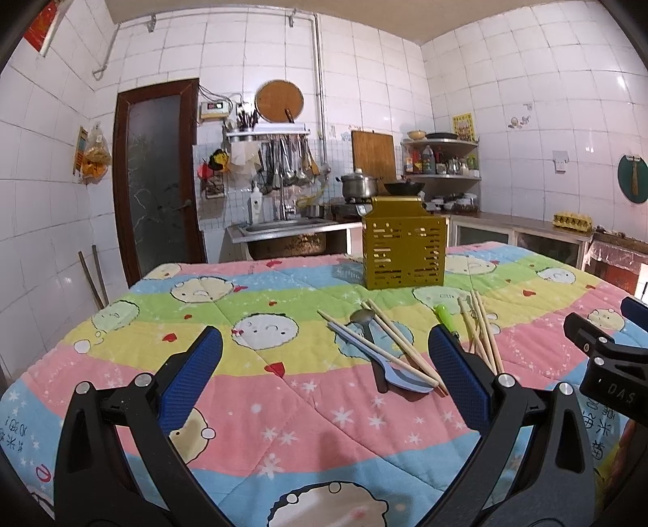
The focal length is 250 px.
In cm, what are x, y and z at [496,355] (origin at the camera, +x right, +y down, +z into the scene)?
(19.0, 10.7, 21.1)

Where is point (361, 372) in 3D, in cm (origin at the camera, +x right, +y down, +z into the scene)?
(3.8, 11.6, 23.3)

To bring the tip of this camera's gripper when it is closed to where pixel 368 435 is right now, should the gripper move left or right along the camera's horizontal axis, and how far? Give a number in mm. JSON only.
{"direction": "right", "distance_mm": 34}

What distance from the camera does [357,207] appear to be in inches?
57.48

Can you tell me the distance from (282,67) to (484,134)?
6.004ft

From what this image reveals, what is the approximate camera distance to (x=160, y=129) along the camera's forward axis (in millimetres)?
1298

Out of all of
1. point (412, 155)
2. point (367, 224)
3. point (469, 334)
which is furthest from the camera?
point (412, 155)

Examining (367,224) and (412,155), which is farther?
(412,155)

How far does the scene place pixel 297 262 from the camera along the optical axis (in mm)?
613

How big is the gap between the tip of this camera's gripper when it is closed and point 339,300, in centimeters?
28.2

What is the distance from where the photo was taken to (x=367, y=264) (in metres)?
0.440

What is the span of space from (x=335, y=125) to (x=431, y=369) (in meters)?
1.961

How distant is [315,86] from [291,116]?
1.205 feet

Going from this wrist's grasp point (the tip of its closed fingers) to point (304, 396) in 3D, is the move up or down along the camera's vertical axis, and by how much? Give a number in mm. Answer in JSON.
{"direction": "down", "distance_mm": 92}

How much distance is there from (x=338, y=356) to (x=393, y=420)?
0.350 ft

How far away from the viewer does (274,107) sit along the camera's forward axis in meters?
1.554

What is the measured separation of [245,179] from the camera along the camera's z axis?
161.9 cm

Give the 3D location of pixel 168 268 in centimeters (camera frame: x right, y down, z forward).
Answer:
(-42.9, 2.8, 59.6)

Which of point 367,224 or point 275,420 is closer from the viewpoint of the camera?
point 275,420

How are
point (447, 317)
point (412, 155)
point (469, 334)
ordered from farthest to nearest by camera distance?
1. point (412, 155)
2. point (447, 317)
3. point (469, 334)

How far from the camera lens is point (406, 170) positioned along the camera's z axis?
212.1cm

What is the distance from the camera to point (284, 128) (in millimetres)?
1591

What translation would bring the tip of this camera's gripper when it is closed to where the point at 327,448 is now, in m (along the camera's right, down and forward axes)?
(0.003, 0.106, 0.016)

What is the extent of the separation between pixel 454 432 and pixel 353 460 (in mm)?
82

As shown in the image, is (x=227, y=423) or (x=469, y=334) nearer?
(x=227, y=423)

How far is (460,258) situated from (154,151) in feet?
6.044

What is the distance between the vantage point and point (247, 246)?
1313 millimetres
